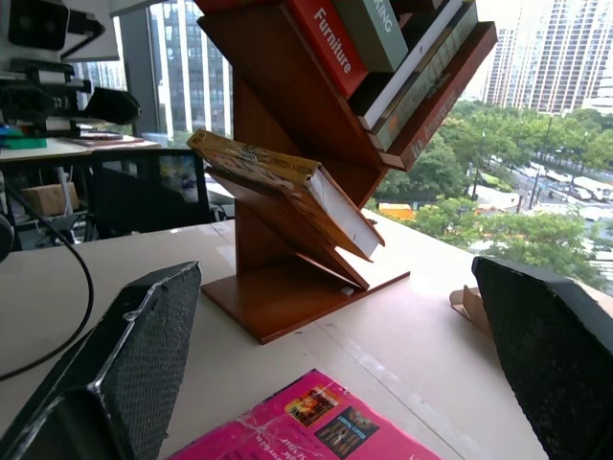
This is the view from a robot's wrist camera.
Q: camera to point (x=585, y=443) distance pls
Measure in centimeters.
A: About 6.3 cm from the camera.
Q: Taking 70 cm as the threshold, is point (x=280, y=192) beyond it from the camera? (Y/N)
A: N
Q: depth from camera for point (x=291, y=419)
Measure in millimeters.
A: The depth is 290 mm.
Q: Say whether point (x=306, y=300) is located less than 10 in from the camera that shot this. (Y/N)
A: N
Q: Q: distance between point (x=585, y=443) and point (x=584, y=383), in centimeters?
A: It comes to 1.1 cm.
